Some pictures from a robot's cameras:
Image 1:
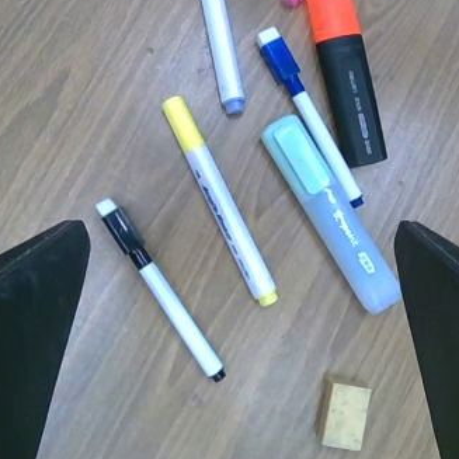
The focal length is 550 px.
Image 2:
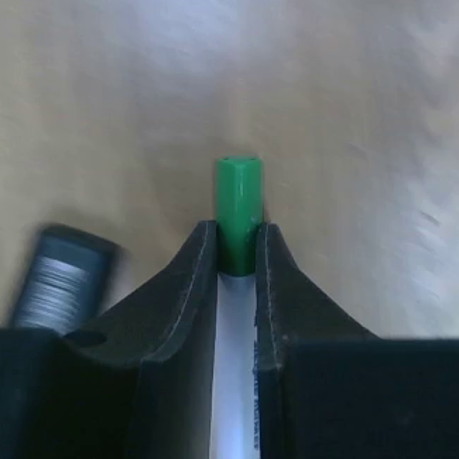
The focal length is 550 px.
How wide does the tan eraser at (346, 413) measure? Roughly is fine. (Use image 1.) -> Looks like 25 millimeters.
